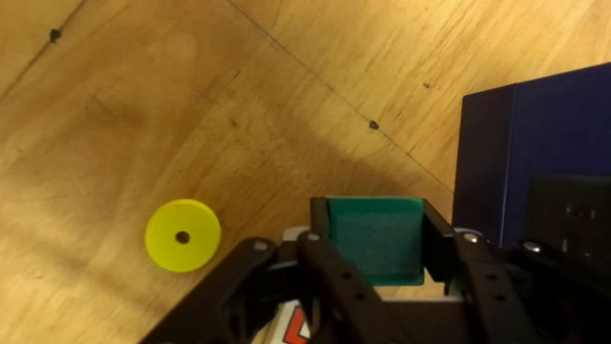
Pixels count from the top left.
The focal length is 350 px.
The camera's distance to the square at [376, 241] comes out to 14.8 centimetres.
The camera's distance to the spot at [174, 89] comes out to 17.9 centimetres.
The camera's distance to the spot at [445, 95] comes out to 21.7 centimetres.
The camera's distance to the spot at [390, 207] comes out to 15.0 centimetres.
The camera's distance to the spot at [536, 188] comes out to 14.5 centimetres.
